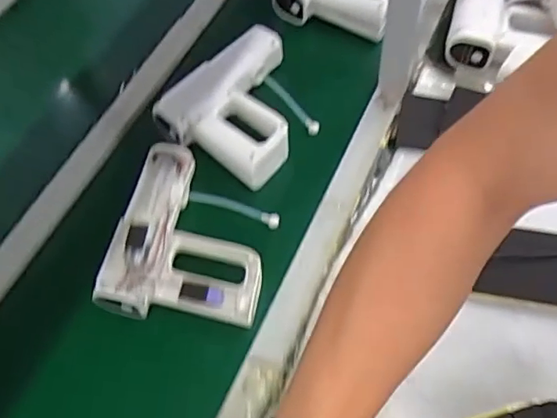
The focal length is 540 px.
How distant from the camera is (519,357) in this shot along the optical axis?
577 millimetres

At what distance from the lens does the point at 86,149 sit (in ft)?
2.589

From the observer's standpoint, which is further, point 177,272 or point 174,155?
point 174,155

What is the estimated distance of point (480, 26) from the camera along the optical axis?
75.5 centimetres

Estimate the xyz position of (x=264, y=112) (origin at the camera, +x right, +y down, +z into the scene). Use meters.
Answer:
(-0.020, -0.131, 0.730)

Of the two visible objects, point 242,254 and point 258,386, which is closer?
point 258,386

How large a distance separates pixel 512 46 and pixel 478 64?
1.90 inches

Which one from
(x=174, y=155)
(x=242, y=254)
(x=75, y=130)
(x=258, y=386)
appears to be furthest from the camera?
(x=75, y=130)

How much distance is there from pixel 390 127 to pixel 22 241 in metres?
0.530

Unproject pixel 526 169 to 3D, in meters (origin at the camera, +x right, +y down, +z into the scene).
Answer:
(0.132, -0.021, 0.289)

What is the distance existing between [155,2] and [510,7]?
0.817m

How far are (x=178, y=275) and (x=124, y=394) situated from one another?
0.225 metres

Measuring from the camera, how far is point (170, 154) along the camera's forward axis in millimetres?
710

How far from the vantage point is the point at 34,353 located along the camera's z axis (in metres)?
0.714

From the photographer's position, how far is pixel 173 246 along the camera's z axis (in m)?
0.649

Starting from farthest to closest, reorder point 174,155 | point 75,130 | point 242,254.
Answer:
point 75,130
point 174,155
point 242,254

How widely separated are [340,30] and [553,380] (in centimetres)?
60.4

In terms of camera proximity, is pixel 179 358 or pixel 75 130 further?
pixel 75 130

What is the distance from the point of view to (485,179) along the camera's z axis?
11.72 inches

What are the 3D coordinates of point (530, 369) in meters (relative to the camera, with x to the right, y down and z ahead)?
(0.267, 0.170, 0.572)

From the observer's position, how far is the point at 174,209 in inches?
26.68

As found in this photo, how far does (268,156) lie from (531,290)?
34.5 cm

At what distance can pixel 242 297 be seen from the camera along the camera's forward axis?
61.4cm
